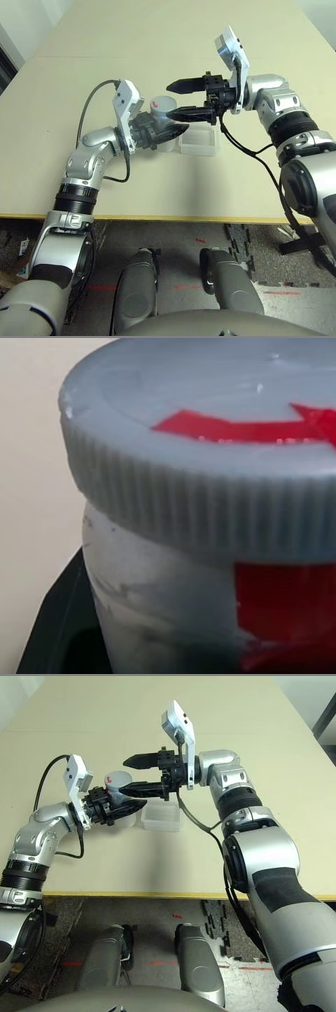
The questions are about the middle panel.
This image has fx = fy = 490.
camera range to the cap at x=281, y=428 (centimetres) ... 6.0
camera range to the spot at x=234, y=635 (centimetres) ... 6.5
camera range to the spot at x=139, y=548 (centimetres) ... 6.8
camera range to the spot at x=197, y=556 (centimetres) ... 6.3
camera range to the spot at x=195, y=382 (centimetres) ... 7.3
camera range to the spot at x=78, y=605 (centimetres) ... 8.7
